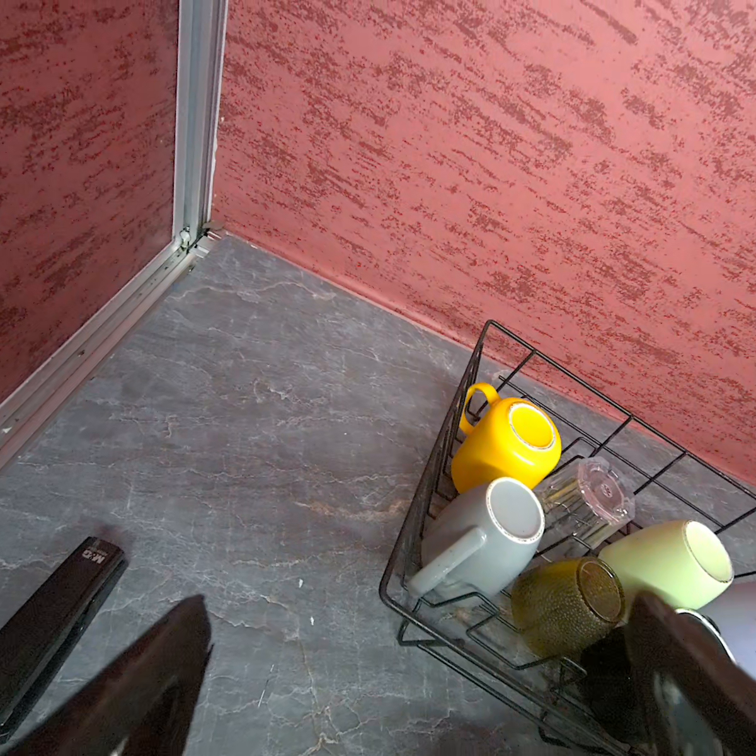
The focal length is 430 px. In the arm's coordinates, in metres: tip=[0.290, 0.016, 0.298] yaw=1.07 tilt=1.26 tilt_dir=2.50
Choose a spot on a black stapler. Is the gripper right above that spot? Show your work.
Black stapler: pixel (33, 641)
Where the gripper would land: (243, 742)
Offset right in the image ≈ -0.131 m
Offset up in the image ≈ 0.034 m
Image right, in the arm's axes = (cos(yaw), sin(yaw)) = (cos(1.07), sin(1.07)) = (0.480, 0.877)
Image up, in the arm's axes = (-sin(yaw), cos(yaw)) = (-0.877, 0.480)
Move = offset right × image right + offset up × image up = -0.131 × (0.480, 0.877) + 0.034 × (-0.877, 0.480) = (-0.093, -0.099) m
New position = tip + move = (0.290, 0.016) + (-0.093, -0.099) = (0.197, -0.083) m
Distance to move = √((-0.093)² + (-0.099)²) = 0.136 m
Lined up (within 0.02 m)? 0.136 ≥ 0.02, so no
